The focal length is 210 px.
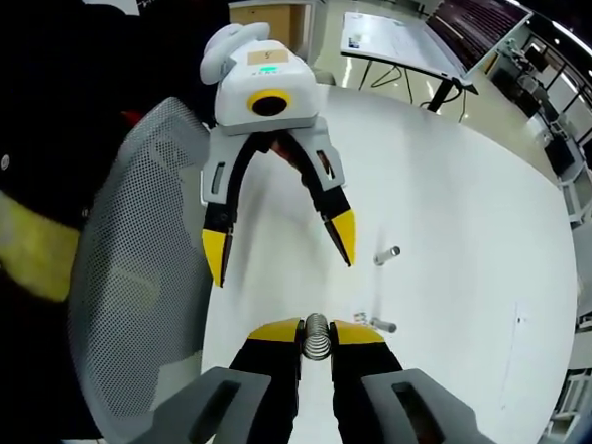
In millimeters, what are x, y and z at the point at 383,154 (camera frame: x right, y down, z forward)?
(155, -122, 346)

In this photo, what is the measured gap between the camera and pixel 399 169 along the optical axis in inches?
13.22

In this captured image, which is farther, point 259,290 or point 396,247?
point 259,290

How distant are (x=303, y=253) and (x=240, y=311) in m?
0.115

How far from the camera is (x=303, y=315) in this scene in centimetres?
25.5

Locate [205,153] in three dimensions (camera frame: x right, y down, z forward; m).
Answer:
(-0.128, -0.095, 0.270)

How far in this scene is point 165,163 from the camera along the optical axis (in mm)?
219

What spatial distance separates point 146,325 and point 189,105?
0.278 meters

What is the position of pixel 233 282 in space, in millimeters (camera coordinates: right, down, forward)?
(-85, 80, 272)

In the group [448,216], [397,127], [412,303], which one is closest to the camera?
[412,303]

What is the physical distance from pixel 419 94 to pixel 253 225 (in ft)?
7.150

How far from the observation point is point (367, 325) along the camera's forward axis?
246 mm

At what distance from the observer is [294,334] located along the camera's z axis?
0.298 ft

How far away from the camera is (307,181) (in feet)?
0.615

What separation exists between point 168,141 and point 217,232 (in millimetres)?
152

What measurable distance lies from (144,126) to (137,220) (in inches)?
4.20

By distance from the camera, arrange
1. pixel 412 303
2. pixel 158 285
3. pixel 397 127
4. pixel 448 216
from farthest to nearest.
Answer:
pixel 397 127
pixel 448 216
pixel 412 303
pixel 158 285

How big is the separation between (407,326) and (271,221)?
0.809 feet

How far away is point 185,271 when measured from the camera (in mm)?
259

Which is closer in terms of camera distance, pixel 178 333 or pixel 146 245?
pixel 146 245

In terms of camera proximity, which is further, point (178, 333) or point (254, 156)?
point (254, 156)

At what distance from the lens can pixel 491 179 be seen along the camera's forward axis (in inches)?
13.27

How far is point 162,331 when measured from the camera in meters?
0.215
